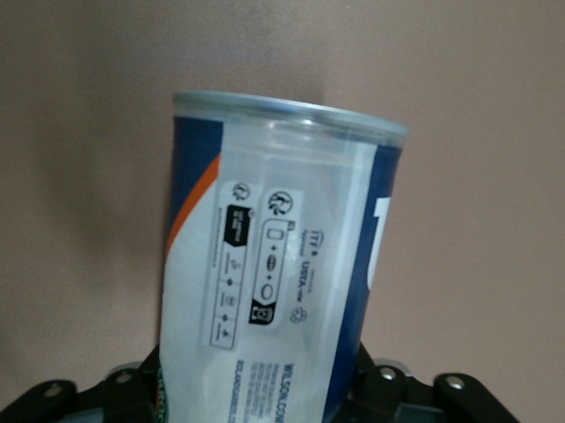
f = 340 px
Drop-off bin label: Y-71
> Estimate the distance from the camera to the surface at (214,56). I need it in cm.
16.9 cm
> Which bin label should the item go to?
Y-71
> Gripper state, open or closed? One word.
Closed
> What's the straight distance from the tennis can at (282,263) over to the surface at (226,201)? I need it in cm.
2.3 cm
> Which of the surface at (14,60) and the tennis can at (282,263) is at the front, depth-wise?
The tennis can at (282,263)
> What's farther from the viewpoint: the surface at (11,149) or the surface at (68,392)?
The surface at (11,149)
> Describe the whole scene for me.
A clear cylindrical container with a blue, white and orange label is between two black gripper fingers at the bottom of the view. Its label has small icons and text printed sideways. Behind it is a plain brownish-beige surface with a soft shadow on the left.
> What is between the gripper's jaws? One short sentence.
A clear plastic tennis ball can with a blue and white label is between the jaws.
